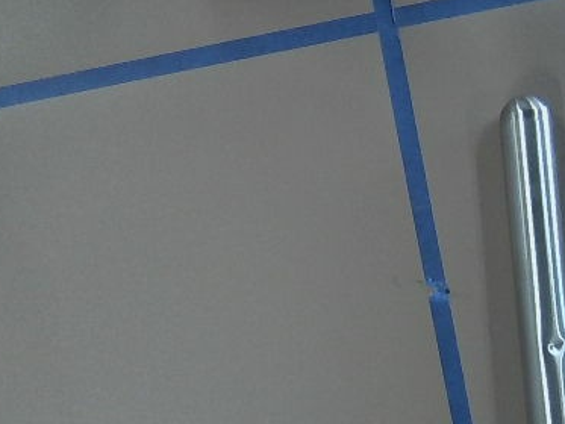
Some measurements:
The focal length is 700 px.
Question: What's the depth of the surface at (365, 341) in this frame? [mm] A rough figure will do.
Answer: 349

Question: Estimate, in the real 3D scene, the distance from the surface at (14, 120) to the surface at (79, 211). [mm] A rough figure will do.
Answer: 55

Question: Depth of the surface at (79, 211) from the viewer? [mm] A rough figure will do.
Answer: 363

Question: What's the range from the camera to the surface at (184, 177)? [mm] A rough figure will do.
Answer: 358

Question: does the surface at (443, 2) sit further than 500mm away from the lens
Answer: nope

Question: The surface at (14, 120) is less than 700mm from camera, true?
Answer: yep

